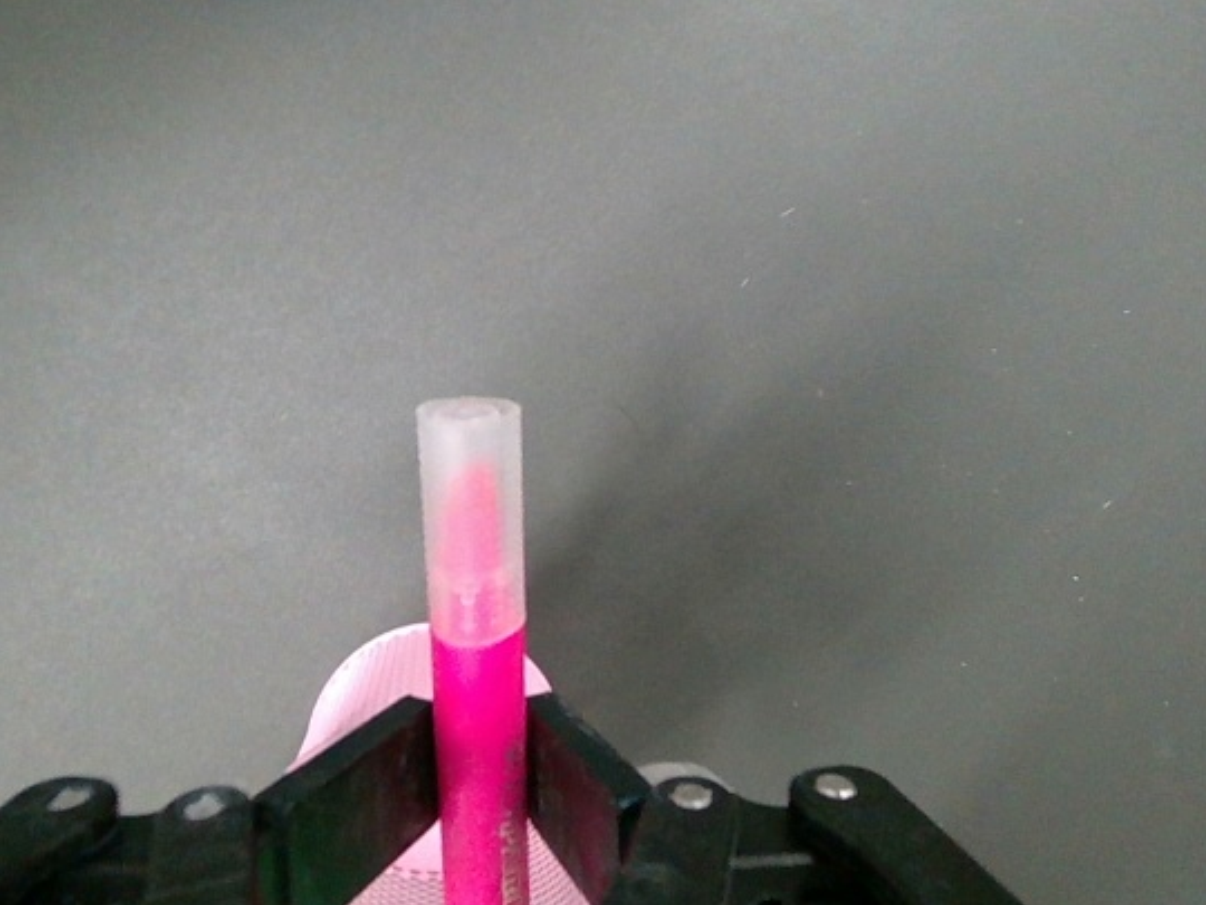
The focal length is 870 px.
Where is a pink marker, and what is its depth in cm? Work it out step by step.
Location: (470, 436)
Opposite edges: (434, 682), (521, 679)
Span in pixels = √((521 − 434)² + (682 − 679)²) = 87 px
Actual span ≈ 1.3 cm
Distance from the camera = focal length × actual span ÷ span in pixels = 870 × 1.3 ÷ 87 = 13.0 cm
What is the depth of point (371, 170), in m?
0.266
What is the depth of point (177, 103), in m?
0.259
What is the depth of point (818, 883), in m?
0.097
